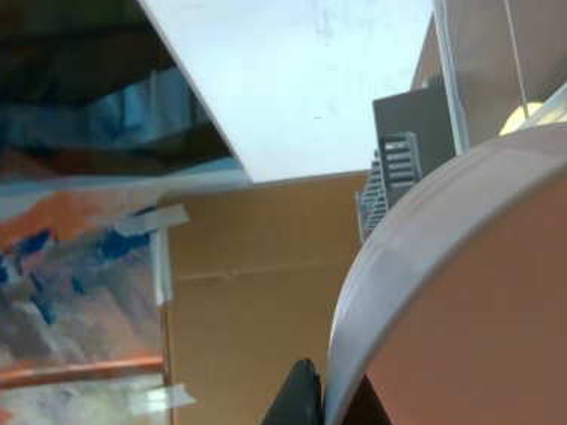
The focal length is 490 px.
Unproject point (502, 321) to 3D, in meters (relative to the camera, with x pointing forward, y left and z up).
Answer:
(0.125, -0.058, -0.029)

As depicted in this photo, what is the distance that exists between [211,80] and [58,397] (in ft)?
3.23

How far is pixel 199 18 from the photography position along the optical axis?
62.9cm

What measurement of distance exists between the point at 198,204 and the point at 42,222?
0.42 meters

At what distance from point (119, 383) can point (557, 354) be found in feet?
4.36

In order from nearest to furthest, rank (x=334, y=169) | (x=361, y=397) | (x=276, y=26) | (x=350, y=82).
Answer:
(x=361, y=397)
(x=276, y=26)
(x=350, y=82)
(x=334, y=169)

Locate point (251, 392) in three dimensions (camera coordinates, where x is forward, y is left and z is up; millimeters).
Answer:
(1234, 79, -454)

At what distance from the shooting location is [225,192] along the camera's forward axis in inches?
52.25

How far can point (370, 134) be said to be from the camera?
103.8 cm

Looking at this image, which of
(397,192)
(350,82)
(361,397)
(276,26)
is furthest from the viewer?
(350,82)

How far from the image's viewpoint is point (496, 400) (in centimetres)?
13.3

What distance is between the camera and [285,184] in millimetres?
1298

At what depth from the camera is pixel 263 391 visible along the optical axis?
122.8cm

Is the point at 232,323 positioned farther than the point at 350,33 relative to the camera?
Yes

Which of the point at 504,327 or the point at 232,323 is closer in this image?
the point at 504,327

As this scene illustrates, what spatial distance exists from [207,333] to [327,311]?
1.050ft

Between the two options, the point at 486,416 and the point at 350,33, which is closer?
the point at 486,416

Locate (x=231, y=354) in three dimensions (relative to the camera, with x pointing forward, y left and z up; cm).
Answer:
(126.1, 13.0, -36.5)

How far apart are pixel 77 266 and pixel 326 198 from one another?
690 mm

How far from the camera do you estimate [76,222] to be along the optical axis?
136.2cm

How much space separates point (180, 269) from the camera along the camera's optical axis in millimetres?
1319

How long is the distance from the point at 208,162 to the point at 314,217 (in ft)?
1.03

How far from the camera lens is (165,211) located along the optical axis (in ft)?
4.41
